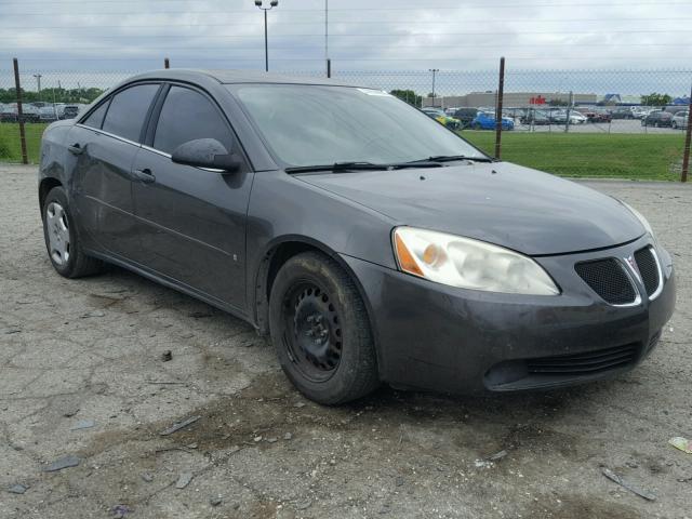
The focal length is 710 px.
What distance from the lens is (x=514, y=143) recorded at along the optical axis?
24.6m

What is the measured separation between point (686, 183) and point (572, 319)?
10.2m

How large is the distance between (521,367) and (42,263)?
14.7 ft

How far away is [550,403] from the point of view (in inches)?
128

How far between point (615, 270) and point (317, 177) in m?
1.39

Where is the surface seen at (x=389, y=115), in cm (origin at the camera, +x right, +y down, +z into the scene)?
(26, -87, 428)

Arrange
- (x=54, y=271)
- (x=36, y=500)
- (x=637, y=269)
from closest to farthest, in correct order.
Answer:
(x=36, y=500) → (x=637, y=269) → (x=54, y=271)

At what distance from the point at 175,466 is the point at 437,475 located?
39.0 inches

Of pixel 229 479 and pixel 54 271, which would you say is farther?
pixel 54 271

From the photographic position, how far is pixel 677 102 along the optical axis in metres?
15.9

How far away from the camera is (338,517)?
2.37 metres

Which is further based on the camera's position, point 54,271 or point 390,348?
point 54,271

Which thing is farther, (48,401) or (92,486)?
(48,401)

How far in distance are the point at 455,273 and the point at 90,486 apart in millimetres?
1554

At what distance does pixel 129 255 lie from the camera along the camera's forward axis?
4.47 metres

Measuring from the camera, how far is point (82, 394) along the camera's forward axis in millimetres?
3326

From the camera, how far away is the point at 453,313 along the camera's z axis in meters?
2.66

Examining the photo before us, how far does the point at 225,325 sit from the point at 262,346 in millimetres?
436

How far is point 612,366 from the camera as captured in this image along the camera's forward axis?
2896 mm

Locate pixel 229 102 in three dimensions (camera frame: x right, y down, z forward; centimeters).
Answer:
(-62, -84, 378)

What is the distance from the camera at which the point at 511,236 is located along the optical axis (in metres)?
2.80

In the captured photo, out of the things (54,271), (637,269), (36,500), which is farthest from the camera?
(54,271)

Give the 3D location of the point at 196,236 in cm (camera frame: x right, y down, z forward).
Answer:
(-79, -12, 375)
